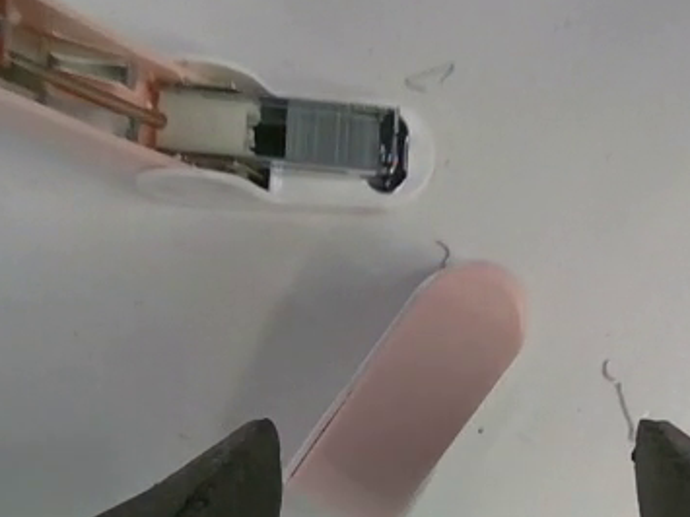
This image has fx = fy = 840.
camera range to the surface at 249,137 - 7.7 inches.
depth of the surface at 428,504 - 7.7 inches.
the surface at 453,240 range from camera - 8.1 inches.
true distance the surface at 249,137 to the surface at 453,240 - 2.1 inches.
